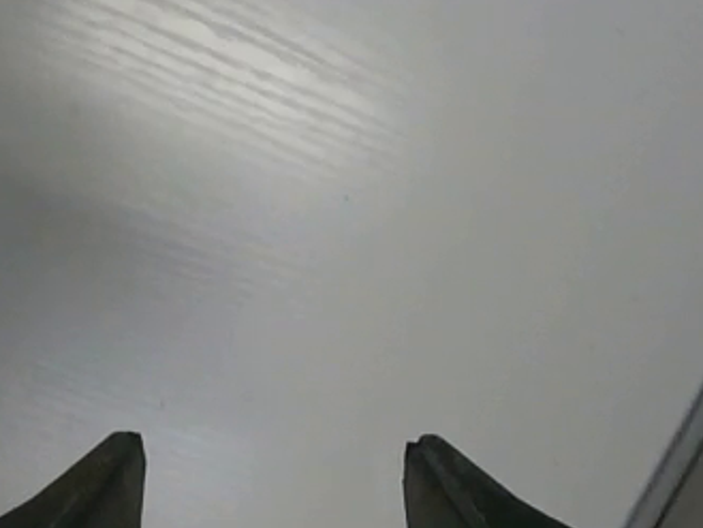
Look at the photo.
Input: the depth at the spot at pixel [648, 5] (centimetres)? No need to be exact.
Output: 30cm
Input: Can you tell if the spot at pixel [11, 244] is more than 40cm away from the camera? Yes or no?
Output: no
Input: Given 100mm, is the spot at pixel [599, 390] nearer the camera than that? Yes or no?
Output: no
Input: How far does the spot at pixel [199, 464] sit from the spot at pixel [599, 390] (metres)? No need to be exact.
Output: 0.16m
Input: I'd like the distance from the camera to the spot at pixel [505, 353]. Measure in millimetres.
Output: 321mm
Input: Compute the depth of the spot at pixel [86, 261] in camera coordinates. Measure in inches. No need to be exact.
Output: 10in
